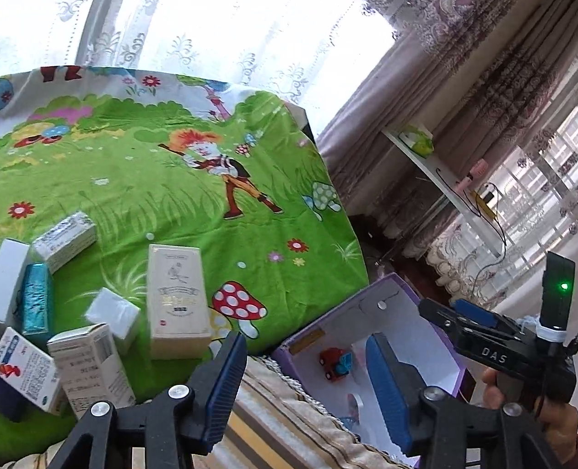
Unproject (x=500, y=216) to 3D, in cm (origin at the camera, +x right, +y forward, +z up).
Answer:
(128.2, 137.0, 14.8)

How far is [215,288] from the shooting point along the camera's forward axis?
30.8 cm

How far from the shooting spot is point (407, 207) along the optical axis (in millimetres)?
1666

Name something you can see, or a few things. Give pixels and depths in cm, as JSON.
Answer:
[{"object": "bed cover", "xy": [136, 167], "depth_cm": 37.9}, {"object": "tall cream carton", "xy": [178, 300], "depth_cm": 22.2}]

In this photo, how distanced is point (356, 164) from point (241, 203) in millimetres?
844

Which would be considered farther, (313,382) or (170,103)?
(170,103)

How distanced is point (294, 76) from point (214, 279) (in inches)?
31.63

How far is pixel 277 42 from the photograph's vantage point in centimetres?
70.9

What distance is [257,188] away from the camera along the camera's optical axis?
1.596 feet

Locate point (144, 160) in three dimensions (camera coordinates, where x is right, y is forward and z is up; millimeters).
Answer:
(-230, 399, 123)

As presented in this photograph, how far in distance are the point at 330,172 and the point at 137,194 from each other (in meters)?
0.896

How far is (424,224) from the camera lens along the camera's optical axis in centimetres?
129.7

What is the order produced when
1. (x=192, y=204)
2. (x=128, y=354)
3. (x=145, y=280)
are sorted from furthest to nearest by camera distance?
1. (x=192, y=204)
2. (x=145, y=280)
3. (x=128, y=354)

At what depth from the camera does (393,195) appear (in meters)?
1.717

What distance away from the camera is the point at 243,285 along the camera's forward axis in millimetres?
329

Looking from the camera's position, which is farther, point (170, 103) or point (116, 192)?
point (170, 103)

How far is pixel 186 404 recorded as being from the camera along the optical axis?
0.061 meters

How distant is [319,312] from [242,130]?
0.411 m
